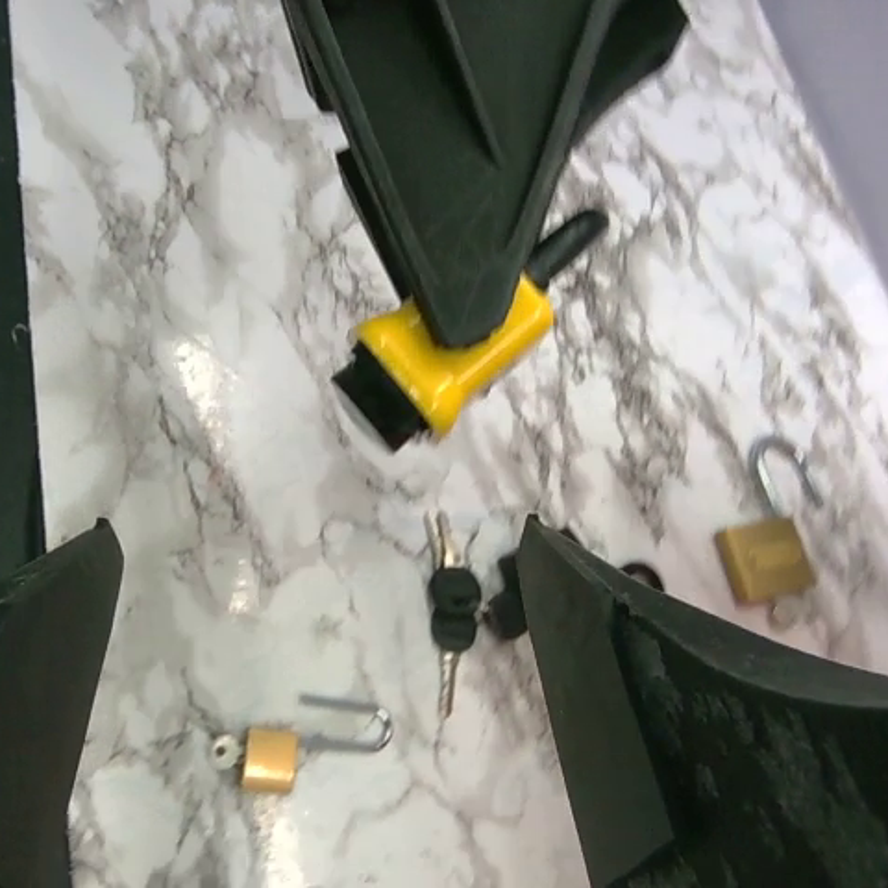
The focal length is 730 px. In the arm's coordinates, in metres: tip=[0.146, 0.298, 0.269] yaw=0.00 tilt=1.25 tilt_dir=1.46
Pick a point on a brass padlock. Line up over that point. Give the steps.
Brass padlock: at (768, 565)
Spot straight below the gripper: (187, 656)
Error right in the picture: about 0.378 m
Error up in the picture: about 0.062 m
Picture right, in the arm's axes = (cos(yaw), sin(yaw)) = (cos(0.00), sin(0.00)) = (1.000, 0.000)
Picture up, in the arm's axes = (-sin(yaw), cos(yaw)) = (0.000, 1.000)
Move = error right * picture right + error up * picture up = 0.378 * (1.000, 0.000) + 0.062 * (0.000, 1.000) = (0.378, 0.062) m
Target = tip + move = (0.146, 0.298) + (0.378, 0.062) = (0.524, 0.360) m
Length of the move = sqrt(0.378^2 + 0.062^2) = 0.383 m
Lined up already (within 0.02 m)? 0.383 >= 0.02, so no
